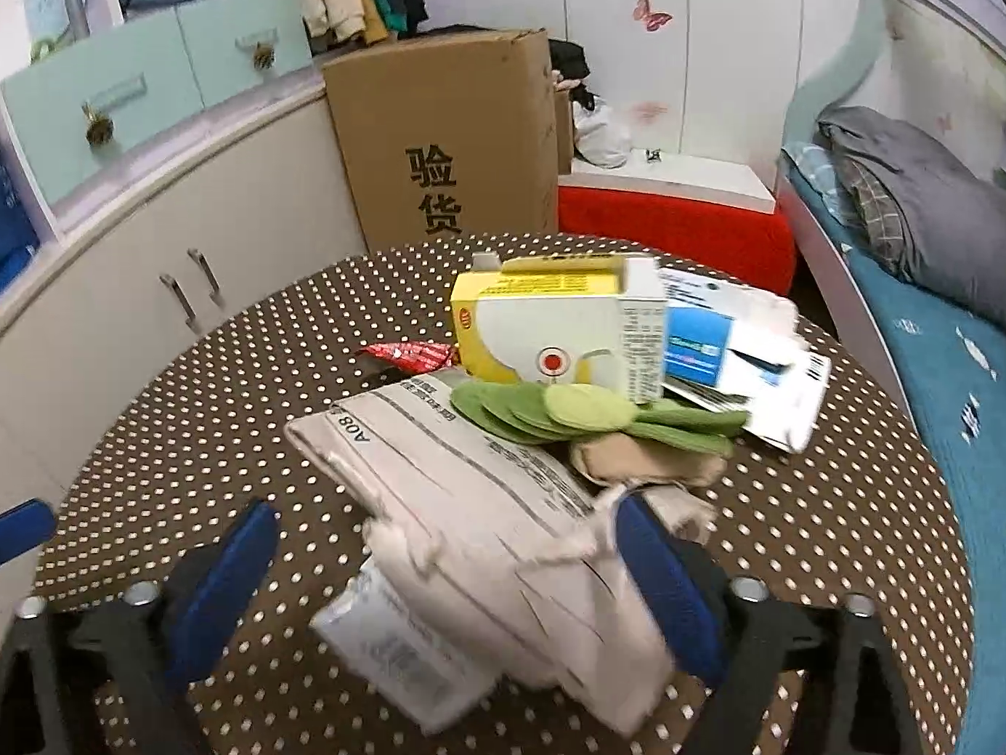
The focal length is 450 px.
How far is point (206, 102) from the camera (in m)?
0.660
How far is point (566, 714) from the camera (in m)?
0.124
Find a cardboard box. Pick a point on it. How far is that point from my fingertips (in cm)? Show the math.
Where the fingertips would meet: at (450, 498), depth ≈ 12.9 cm
Cardboard box: at (558, 319), depth ≈ 18.4 cm
Ahead = object depth - fingertip depth = 18.4 - 12.9 = 5.5 cm
Right of the fingertips ≈ 4.6 cm
Down from the fingertips ≈ -6.0 cm
Distance = √(ahead² + right² + down²) = √(5.5² + 4.6² + (-6.0)²) = 9.3 cm
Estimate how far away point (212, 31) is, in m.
0.595
